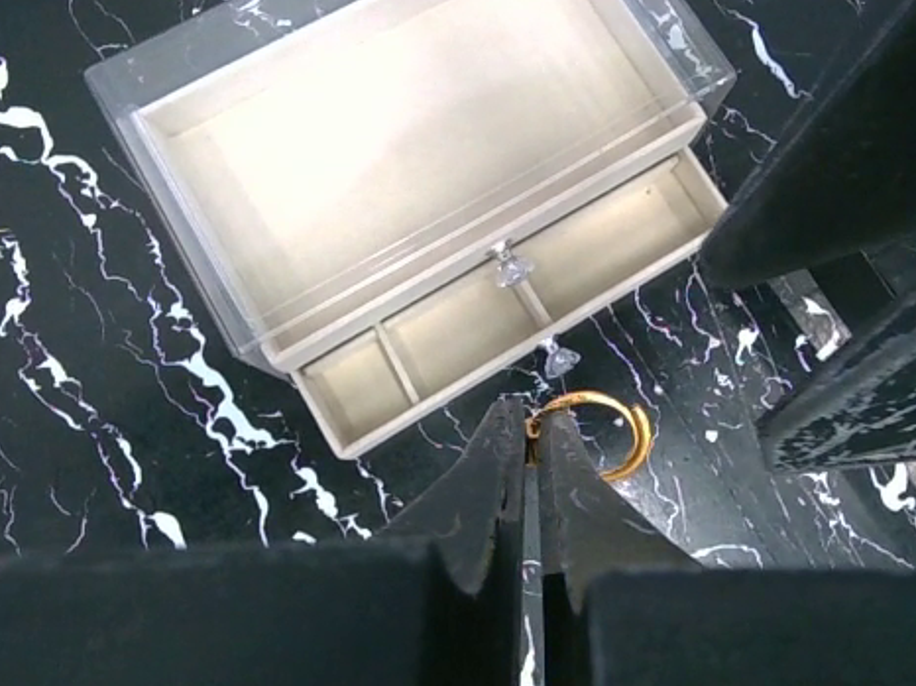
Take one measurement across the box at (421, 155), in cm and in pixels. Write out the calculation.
True span ≈ 24.0 cm
Edges: (195, 277), (688, 12)
Apparent span = sqrt((688 - 195)^2 + (277 - 12)^2) = 560 px
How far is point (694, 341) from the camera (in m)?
0.408
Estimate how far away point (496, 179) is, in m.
0.366
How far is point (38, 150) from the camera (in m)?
0.401
